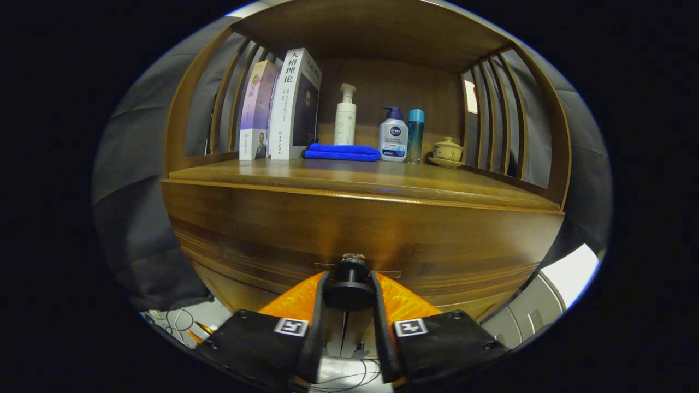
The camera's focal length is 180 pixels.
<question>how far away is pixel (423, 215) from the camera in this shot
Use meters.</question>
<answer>About 0.123 m from the camera.</answer>
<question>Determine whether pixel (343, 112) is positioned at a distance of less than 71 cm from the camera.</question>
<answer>Yes</answer>
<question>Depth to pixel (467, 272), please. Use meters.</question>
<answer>About 0.138 m from the camera.</answer>
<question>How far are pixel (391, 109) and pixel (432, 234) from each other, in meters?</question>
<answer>Roughly 0.316 m in a straight line.</answer>
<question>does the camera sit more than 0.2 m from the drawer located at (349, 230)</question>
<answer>No</answer>
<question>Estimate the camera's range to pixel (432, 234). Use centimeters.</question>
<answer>Approximately 12.7 cm.</answer>
